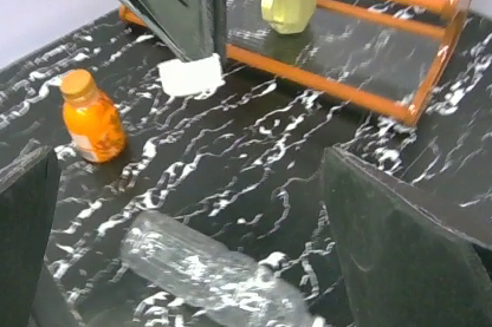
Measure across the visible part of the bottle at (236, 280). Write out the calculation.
Physical span ~ 6.9 cm
Edges: (214, 319), (250, 257)
Span in the image = sqrt((250 - 214)**2 + (319 - 257)**2) = 72 px
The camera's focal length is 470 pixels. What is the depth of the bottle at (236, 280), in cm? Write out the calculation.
Distance from the camera = focal length * physical span / span in the image = 470 * 6.9 / 72 = 45.0 cm
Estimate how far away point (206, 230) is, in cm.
51.3
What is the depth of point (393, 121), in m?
0.58
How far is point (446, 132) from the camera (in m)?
0.56
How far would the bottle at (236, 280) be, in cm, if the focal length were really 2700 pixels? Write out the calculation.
Distance from the camera = focal length * physical span / span in the image = 2700 * 6.9 / 72 = 258.8 cm
